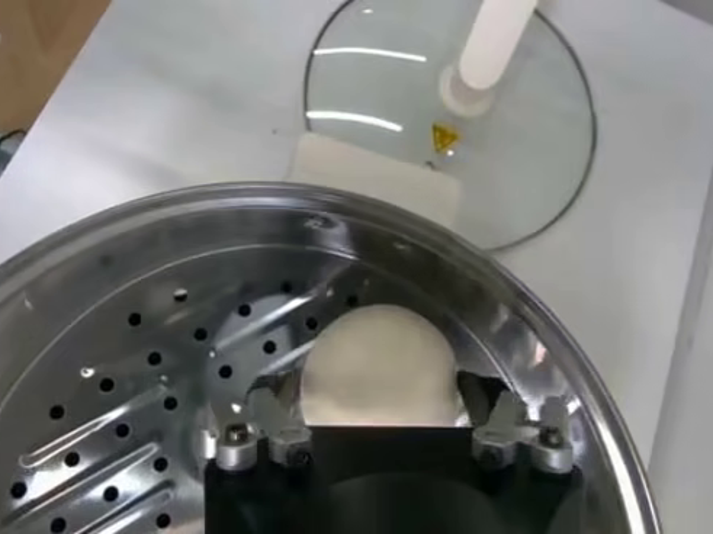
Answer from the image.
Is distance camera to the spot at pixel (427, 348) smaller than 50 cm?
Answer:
yes
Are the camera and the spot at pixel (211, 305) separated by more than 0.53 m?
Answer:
no
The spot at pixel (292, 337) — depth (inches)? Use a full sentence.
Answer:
In this image, the depth of the spot at pixel (292, 337) is roughly 9.7 in.
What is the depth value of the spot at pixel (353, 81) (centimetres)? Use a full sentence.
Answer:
The camera sees the spot at pixel (353, 81) at a depth of 44.9 cm.
